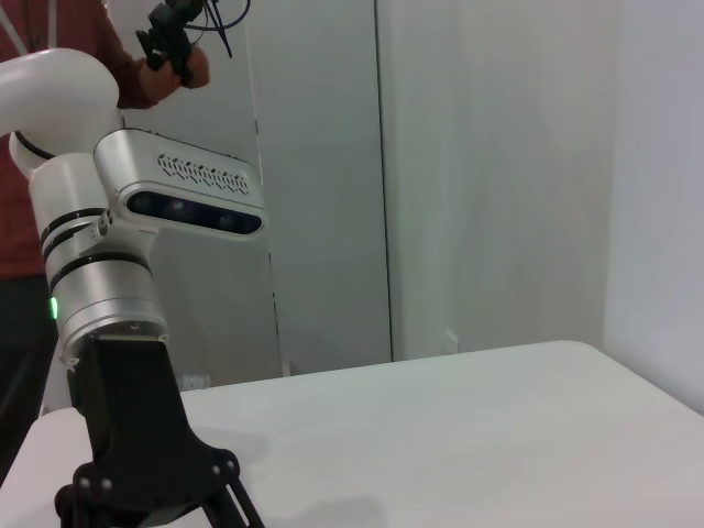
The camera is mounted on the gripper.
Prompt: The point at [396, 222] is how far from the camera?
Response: Approximately 1.85 m.

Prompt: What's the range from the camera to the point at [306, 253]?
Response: Roughly 1.96 m from the viewpoint.

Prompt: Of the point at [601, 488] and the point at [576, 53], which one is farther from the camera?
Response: That's the point at [576, 53].

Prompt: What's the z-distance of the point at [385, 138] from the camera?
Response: Maybe 1.87 m.

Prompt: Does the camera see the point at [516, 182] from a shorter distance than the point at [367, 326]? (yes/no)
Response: yes

